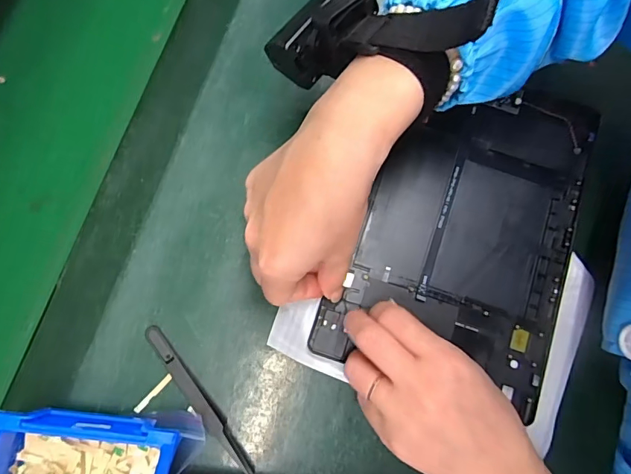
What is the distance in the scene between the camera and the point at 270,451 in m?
0.283

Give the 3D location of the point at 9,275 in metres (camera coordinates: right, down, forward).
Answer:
(-0.223, 0.028, 0.313)

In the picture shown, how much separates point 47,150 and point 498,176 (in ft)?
1.108

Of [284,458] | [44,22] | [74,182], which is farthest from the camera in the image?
[44,22]

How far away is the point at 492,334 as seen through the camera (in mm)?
304

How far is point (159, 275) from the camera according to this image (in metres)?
0.300

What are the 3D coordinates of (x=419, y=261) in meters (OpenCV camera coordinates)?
(0.073, 0.018, 0.311)

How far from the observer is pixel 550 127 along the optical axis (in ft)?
1.100

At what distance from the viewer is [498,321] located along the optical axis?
30.7 centimetres

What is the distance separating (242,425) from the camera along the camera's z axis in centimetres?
28.2

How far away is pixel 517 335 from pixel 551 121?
0.162m

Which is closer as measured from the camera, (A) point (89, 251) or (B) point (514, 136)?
(A) point (89, 251)

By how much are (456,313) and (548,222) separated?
0.097 m

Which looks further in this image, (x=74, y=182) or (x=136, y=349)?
(x=74, y=182)

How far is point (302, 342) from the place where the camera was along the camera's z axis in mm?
296

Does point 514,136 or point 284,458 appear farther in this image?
point 514,136

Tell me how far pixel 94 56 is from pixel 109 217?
0.441 ft

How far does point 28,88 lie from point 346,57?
25.4cm

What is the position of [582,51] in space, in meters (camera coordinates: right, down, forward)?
(0.148, -0.103, 0.249)

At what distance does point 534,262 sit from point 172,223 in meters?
0.258

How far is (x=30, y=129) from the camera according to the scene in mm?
331

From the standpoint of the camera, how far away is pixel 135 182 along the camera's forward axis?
311 millimetres

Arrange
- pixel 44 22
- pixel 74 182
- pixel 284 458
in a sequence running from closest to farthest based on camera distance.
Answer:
pixel 284 458 < pixel 74 182 < pixel 44 22
